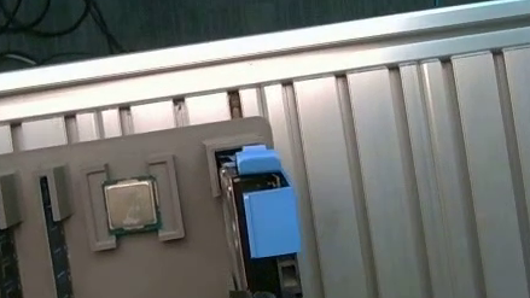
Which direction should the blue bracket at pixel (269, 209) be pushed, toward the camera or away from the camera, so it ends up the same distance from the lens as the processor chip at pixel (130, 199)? away from the camera
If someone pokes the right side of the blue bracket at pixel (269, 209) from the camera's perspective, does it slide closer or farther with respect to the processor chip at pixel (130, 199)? closer
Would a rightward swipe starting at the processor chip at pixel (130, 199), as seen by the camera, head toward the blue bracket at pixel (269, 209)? yes
